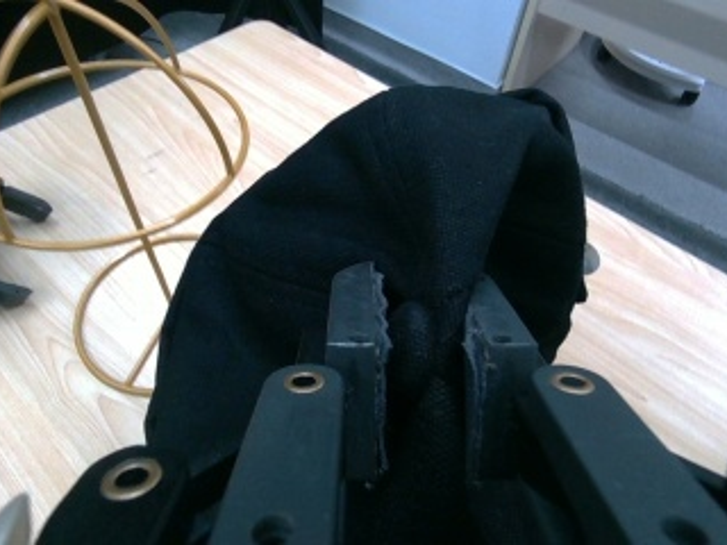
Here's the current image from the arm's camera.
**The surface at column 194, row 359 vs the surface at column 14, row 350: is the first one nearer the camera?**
yes

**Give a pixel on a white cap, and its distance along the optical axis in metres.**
not in this picture

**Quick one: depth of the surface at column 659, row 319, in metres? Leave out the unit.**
0.437

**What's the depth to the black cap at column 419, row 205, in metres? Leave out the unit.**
0.122

